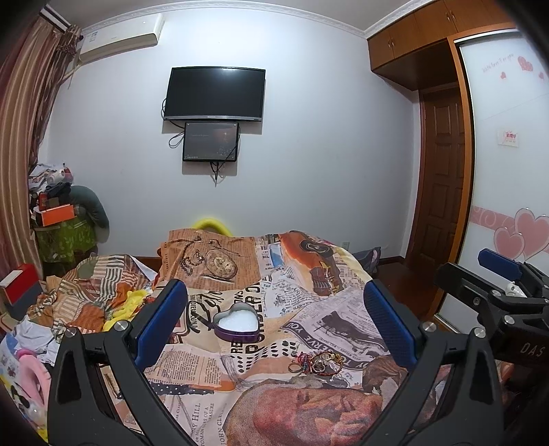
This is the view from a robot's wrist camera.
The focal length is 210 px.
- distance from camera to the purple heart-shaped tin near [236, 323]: 407 mm.
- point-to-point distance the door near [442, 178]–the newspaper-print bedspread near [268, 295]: 2015 mm.
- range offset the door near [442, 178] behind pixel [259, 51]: 224 mm.
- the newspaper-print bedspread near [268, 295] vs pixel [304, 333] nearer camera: Pixel [304, 333].
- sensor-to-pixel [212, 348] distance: 350 mm.
